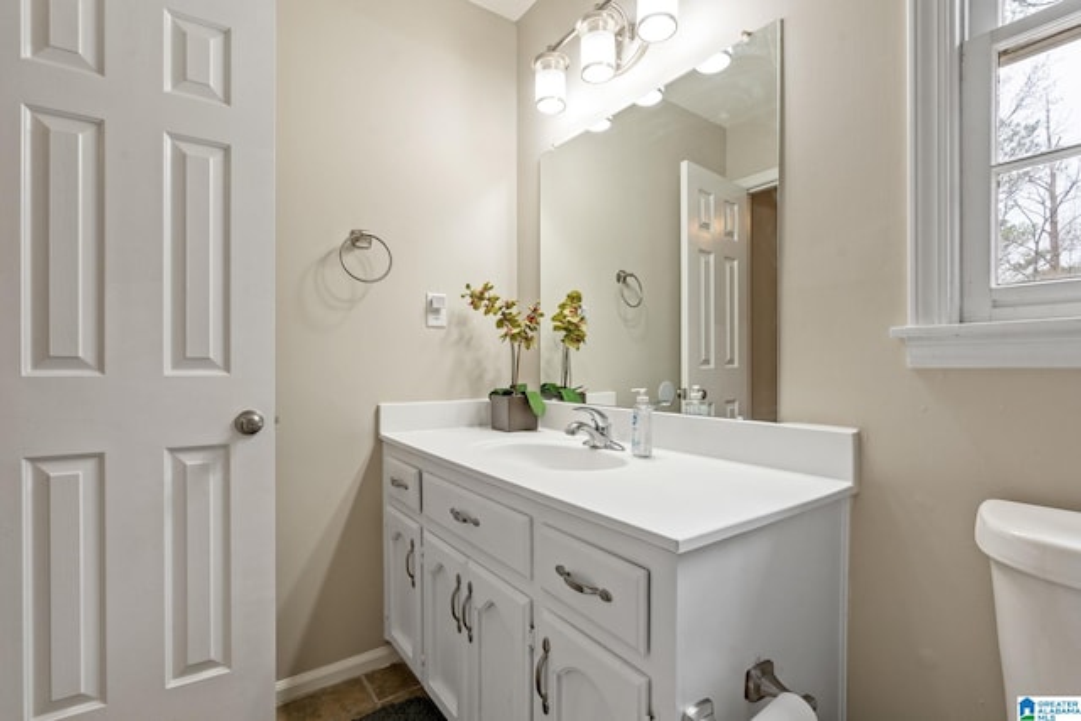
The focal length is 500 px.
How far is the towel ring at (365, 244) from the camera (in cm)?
170.6
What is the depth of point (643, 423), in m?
1.353
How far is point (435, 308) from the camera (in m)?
1.867
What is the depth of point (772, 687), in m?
0.833
